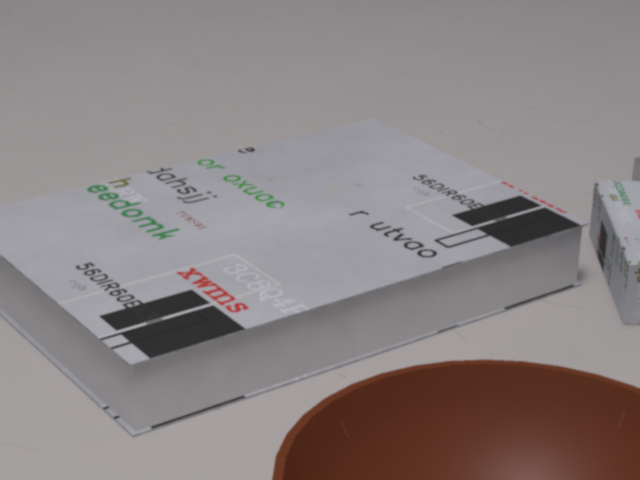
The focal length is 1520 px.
### i need the depth for the book near (269, 267)
approx. 583 millimeters

### Can you tell how far the surface at (321, 434) is from the camera?
approx. 469 millimeters

### Is the surface at (126, 378) further away from the camera than the surface at (319, 101)?
no

### Depth order question: does the surface at (485, 466) come after the surface at (142, 178) going away from the camera?
no

### Find the depth of the surface at (588, 285).
approx. 640 millimeters

### Check whether the distance from the camera to the surface at (399, 173) is below 300 millimeters.
no

